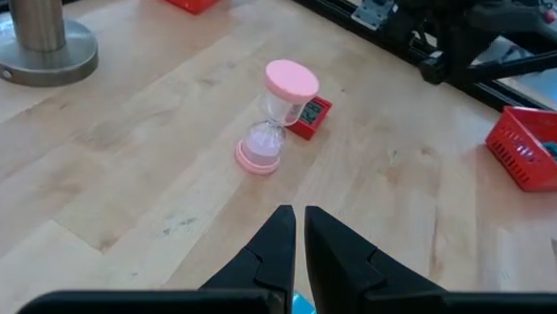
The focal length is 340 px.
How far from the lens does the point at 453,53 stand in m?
0.42

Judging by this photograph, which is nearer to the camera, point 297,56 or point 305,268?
point 305,268

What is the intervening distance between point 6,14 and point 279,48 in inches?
12.36

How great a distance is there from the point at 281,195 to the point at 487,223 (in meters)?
0.24

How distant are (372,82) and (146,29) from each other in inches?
12.61

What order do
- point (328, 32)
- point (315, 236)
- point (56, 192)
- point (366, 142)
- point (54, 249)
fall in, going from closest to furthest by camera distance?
point (315, 236) → point (54, 249) → point (56, 192) → point (366, 142) → point (328, 32)

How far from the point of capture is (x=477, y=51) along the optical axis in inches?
16.09

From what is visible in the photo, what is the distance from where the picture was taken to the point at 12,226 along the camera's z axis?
0.718ft

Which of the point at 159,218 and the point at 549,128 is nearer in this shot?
the point at 159,218

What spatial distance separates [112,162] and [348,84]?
0.33m

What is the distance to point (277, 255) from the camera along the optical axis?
7.1 centimetres

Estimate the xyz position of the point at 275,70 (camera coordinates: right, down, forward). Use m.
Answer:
(-0.003, -0.067, 0.263)

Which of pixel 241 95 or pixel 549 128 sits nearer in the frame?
pixel 241 95

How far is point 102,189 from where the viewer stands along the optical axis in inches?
10.13

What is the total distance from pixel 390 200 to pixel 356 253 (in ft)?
0.99

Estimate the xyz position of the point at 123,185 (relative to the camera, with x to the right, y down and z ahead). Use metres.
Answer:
(-0.124, 0.023, 0.266)

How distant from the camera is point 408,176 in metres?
0.39

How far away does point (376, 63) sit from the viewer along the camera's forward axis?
1.811 feet

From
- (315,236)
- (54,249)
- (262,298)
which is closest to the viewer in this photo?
(262,298)

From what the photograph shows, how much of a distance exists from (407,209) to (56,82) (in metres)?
0.36

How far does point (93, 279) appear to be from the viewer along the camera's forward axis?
21.5cm

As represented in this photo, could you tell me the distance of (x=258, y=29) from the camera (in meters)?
0.50

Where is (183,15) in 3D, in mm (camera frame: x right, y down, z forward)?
(-131, -195, 461)
